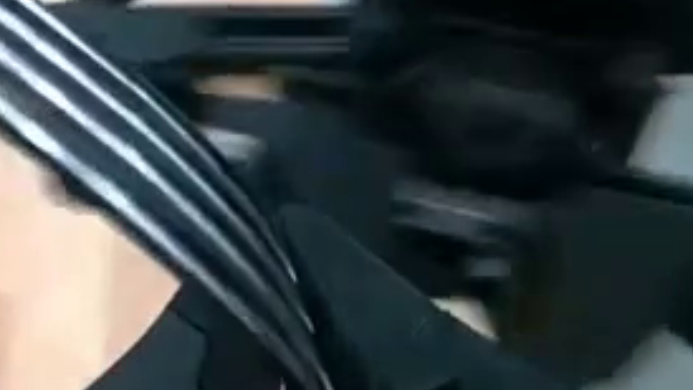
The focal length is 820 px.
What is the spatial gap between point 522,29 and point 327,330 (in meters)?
0.103

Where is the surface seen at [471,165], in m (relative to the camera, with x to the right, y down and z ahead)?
(0.024, -0.006, 0.170)

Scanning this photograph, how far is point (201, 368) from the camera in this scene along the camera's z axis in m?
0.065

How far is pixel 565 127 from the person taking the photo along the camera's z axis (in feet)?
0.543

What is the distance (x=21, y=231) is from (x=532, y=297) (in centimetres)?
33.4

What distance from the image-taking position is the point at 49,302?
39.4 cm

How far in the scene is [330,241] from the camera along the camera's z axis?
3.76 inches

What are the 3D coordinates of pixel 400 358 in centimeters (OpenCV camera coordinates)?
(0.4, 1.3, 6.9)

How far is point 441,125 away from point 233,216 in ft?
0.297

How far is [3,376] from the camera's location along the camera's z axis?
0.357 meters

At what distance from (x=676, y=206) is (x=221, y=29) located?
47.2 cm

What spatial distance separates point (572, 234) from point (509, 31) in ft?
0.132

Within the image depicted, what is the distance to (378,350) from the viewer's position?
0.231ft

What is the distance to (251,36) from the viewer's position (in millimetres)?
594

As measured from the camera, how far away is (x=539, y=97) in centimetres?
16.5

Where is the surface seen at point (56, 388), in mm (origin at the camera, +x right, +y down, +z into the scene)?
(-129, 87, 358)

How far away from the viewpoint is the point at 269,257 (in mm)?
87
